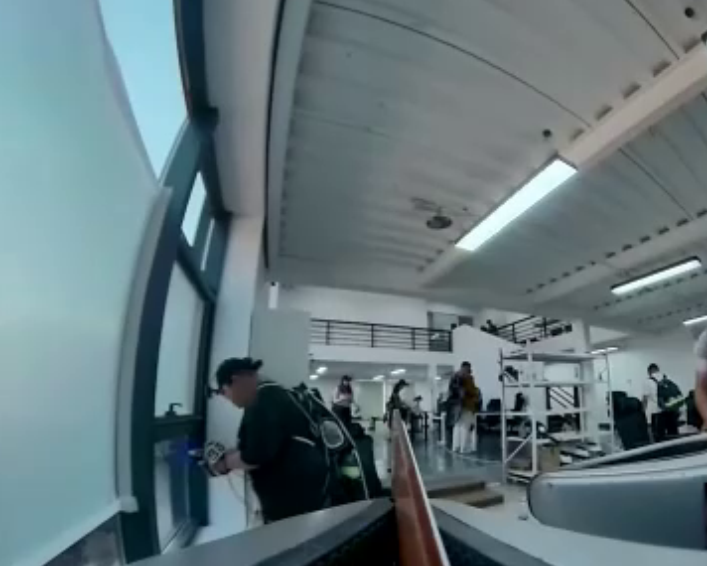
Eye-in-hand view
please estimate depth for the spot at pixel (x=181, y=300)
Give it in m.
Roughly 1.54 m

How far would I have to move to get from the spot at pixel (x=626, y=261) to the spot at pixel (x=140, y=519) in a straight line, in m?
Roughly 4.63 m

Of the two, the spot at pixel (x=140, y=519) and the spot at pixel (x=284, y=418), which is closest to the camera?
The spot at pixel (x=140, y=519)

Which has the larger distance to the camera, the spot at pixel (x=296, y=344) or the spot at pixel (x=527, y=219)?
The spot at pixel (x=527, y=219)

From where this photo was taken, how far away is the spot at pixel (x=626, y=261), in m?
Roughly 2.79 m

